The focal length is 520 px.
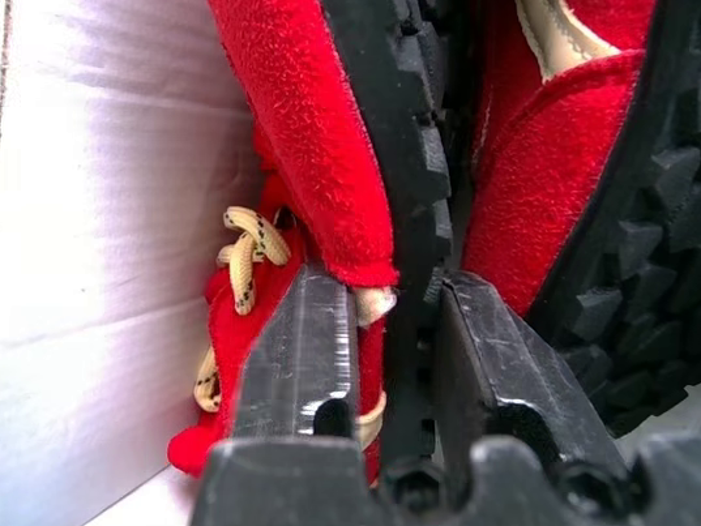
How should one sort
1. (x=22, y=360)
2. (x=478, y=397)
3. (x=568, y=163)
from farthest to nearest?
(x=22, y=360), (x=568, y=163), (x=478, y=397)

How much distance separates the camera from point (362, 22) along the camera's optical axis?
2.79 inches

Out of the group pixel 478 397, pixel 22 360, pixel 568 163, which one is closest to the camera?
pixel 478 397

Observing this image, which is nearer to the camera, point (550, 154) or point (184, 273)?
point (550, 154)

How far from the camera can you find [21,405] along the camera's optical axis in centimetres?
13.1

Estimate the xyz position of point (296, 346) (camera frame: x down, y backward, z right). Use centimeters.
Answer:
(1.1, -6.9, -0.7)

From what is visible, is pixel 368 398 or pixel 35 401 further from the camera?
pixel 35 401

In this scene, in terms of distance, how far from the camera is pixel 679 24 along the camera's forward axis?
0.08 meters

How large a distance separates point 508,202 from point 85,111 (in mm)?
92

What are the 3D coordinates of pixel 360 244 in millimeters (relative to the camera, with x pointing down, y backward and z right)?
(-3, -81, 2)

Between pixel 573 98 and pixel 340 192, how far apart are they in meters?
0.05

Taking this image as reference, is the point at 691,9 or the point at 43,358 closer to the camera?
the point at 691,9

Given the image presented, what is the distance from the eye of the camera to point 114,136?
11.9 centimetres

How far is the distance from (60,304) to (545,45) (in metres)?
0.13

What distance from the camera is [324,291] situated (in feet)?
0.27

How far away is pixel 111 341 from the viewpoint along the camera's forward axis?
147 millimetres

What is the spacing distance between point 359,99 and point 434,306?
0.120 feet

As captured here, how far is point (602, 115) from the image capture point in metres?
0.08

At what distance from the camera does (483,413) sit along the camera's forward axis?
0.07 metres

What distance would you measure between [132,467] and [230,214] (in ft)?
0.33

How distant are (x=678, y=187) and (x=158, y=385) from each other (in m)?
0.15

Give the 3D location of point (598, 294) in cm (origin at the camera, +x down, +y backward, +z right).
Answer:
(0.5, -9.0, 4.4)

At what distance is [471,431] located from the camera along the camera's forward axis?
6.9cm
